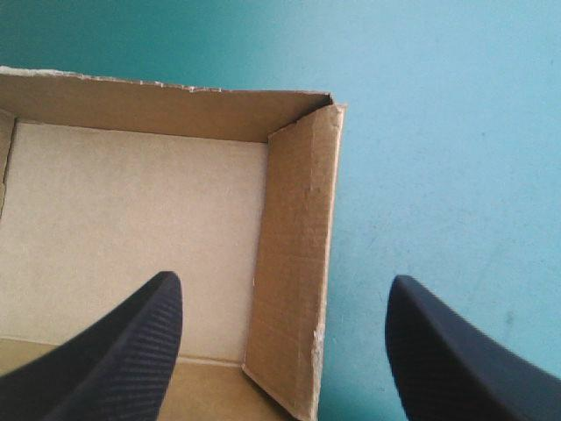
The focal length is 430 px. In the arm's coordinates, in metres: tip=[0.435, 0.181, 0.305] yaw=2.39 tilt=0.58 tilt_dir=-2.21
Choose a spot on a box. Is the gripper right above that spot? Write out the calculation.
Box: pixel (135, 180)
Going straight down, the gripper lands at: (297, 291)
Error right in the image ≈ -0.120 m
Error up in the image ≈ 0.078 m
Image right, in the arm's axes = (cos(yaw), sin(yaw)) = (cos(2.39), sin(2.39)) = (-0.731, 0.683)
Image up, in the arm's axes = (-sin(yaw), cos(yaw)) = (-0.683, -0.731)
Move = error right · image right + error up · image up = -0.120 · (-0.731, 0.683) + 0.078 · (-0.683, -0.731) = (0.034, -0.139) m
Goal = tip + move = (0.435, 0.181) + (0.034, -0.139) = (0.469, 0.042) m
Distance to move = √(0.034² + (-0.139)²) = 0.143 m
Lined up (within 0.02 m)? 0.143 ≥ 0.02, so no
